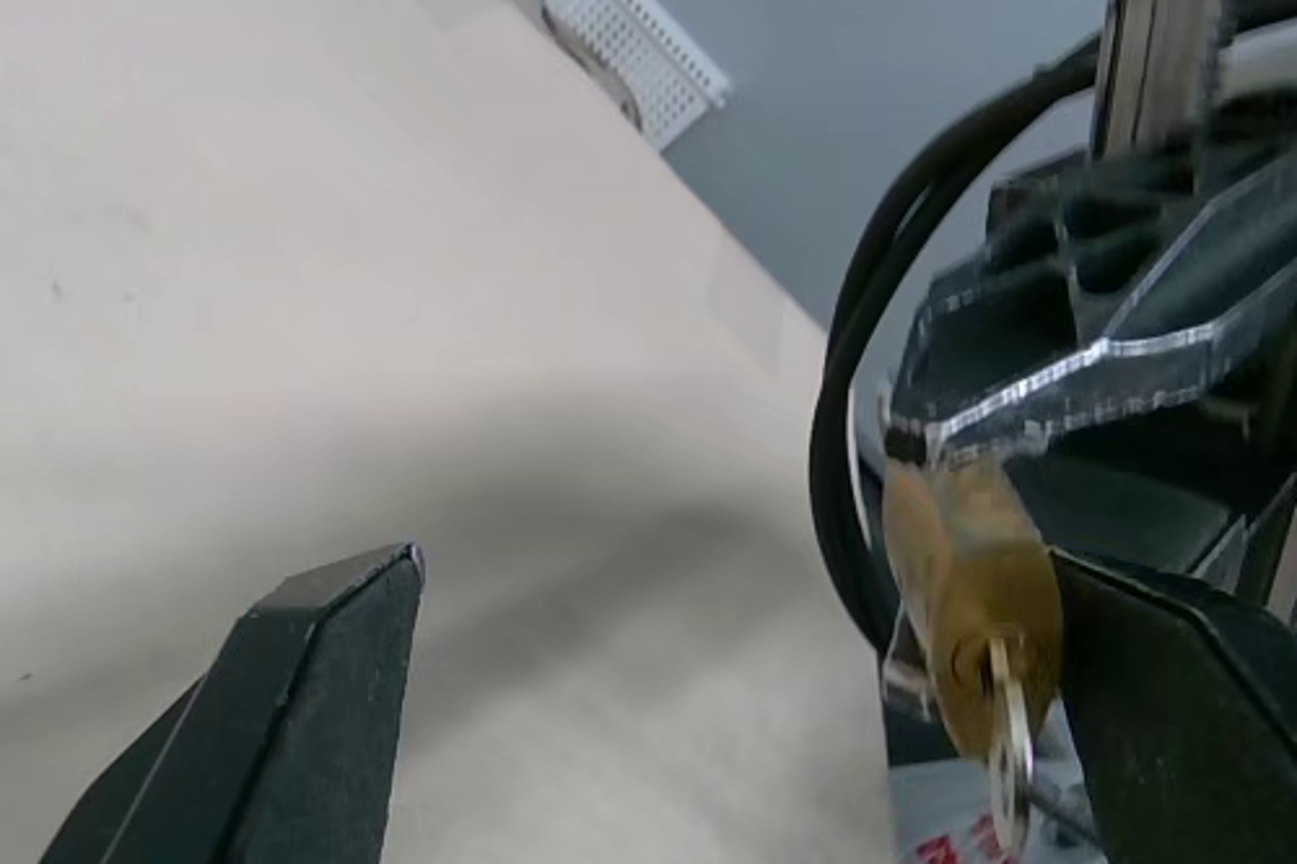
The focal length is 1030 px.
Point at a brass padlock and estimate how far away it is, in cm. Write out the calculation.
Location: (968, 559)
Edges: (912, 621), (1055, 573)
Size in the image = √((1055 - 912)² + (621 - 573)²) = 151 px
Real size ≈ 1.4 cm
Distance = focal length · real size / size in the image = 1030 · 1.4 / 151 = 9.5 cm
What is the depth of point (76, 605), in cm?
19.3
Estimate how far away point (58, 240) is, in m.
0.239
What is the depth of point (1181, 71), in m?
0.124
